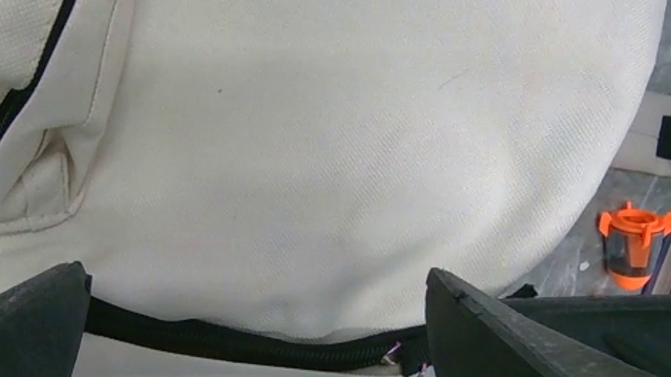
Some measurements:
Query: Would moving the gripper 0.14 m in its pointing direction leave it still before the bag seen at (362, 77)? (Y/N)
Result: N
Query: Does the bag seen at (362, 77) appear on the left or right relative to the tool tip? Answer in a sentence.
Result: Measured against the claw, the bag seen at (362, 77) lies right.
